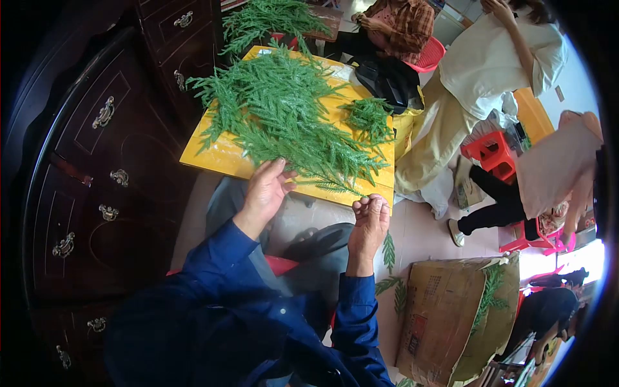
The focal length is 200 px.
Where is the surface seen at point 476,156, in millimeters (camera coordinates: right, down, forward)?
(1563, -355, 1290)

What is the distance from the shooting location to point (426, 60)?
0.858 m

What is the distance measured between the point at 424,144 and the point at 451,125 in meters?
0.181

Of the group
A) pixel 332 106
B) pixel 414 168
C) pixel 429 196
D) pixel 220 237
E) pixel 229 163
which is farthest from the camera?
pixel 429 196

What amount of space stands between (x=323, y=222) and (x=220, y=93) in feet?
2.456

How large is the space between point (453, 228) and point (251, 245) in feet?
4.493

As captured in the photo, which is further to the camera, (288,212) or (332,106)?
(288,212)

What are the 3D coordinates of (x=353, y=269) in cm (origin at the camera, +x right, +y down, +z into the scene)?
(9.6, 14.8, 36.8)

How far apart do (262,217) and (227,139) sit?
0.274 m

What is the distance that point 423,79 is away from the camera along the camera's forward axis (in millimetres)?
934

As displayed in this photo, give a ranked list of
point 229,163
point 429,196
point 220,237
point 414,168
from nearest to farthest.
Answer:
point 220,237
point 229,163
point 414,168
point 429,196

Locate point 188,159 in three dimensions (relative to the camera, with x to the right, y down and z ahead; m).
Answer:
(-0.317, -0.096, 0.465)

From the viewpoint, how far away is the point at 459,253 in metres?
1.120

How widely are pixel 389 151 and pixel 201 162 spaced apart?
1.787 feet

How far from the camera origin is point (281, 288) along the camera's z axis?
456 mm

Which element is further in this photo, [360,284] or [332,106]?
[332,106]

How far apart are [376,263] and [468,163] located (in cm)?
91.2

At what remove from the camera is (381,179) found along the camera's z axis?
53.1 centimetres

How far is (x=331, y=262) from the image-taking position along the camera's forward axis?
47.9cm

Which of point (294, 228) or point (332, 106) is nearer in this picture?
point (332, 106)

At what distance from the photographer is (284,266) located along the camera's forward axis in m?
0.602

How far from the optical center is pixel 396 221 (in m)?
1.062

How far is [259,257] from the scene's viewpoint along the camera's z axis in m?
0.465
